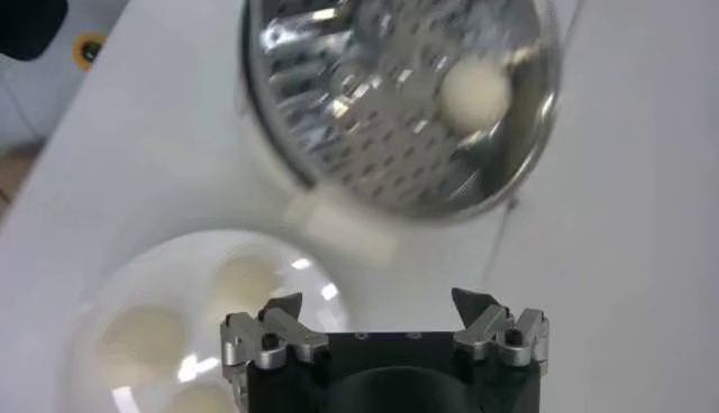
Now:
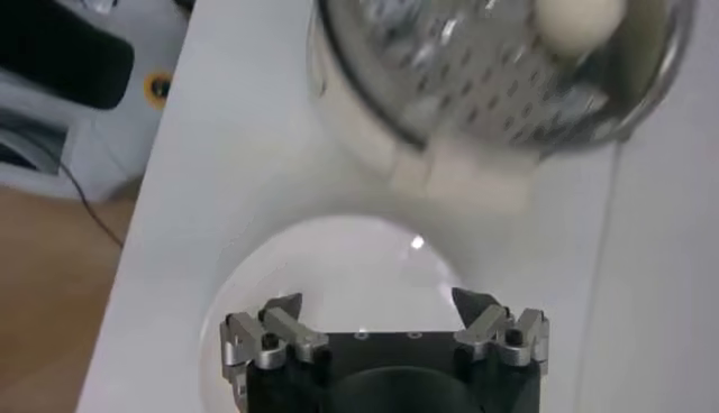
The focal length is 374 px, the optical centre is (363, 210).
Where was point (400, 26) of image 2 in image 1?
[317, 78]
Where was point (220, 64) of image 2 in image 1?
[148, 61]
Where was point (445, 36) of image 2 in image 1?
[356, 96]
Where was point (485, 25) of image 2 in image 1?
[394, 94]
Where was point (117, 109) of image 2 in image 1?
[36, 63]
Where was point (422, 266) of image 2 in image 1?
[313, 289]
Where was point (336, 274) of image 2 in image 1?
[228, 284]
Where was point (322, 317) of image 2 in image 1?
[206, 323]
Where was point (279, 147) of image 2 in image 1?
[193, 154]
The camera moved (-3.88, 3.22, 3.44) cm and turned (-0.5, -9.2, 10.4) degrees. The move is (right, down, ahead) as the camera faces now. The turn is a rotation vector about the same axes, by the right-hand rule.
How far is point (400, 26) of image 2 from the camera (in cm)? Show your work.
In image 1: (317, 78)
Lens distortion: small
Without the rotation = (317, 78) rotated by (0.5, 9.2, -10.4) degrees = (354, 81)
Shift in y = 81 − 26 = 55 px
Pixels from centre = 81 − 210 = -129 px
Depth = (focal length × move down − pixels from centre × move ahead) ÷ shift = (374 × 3.22 − (-129) × 3.44) ÷ 55 = (1204.28 − (-443.76)) ÷ 55 = 1648.04 ÷ 55 = 30.0 cm
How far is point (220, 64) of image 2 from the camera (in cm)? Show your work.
In image 1: (148, 61)
Lens distortion: small
Without the rotation = (148, 61) rotated by (0.5, 9.2, -10.4) degrees = (200, 102)
Shift in y = 102 − 64 = 38 px
Pixels from centre = 102 − 210 = -108 px
Depth = (focal length × move down − pixels from centre × move ahead) ÷ shift = (374 × 3.22 − (-108) × 3.44) ÷ 38 = (1204.28 − (-371.52)) ÷ 38 = 1575.8 ÷ 38 = 41.5 cm
